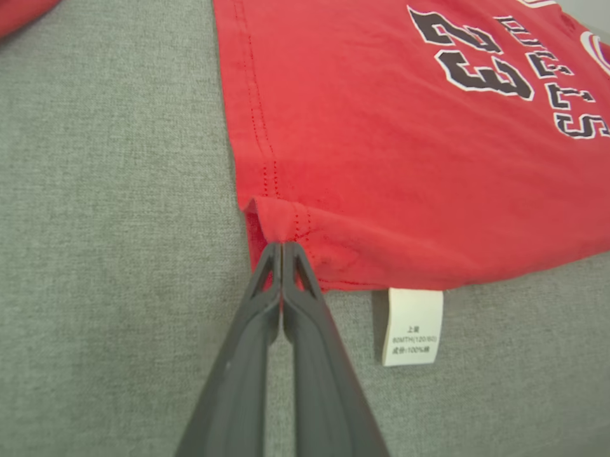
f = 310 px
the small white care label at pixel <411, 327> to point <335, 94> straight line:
0.121 meters
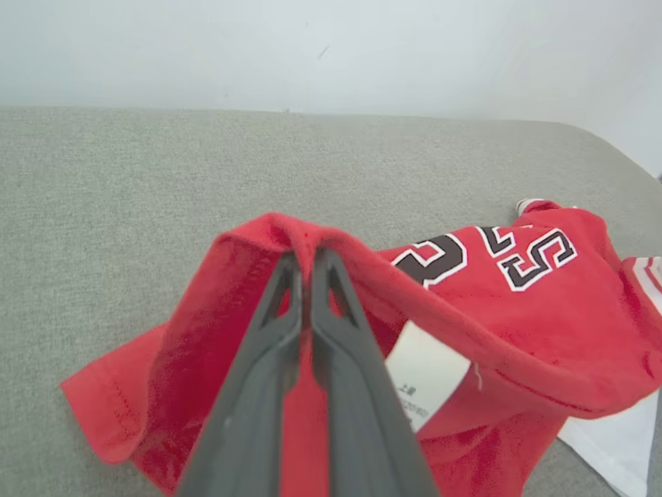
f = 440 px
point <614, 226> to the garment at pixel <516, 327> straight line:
0.270 meters
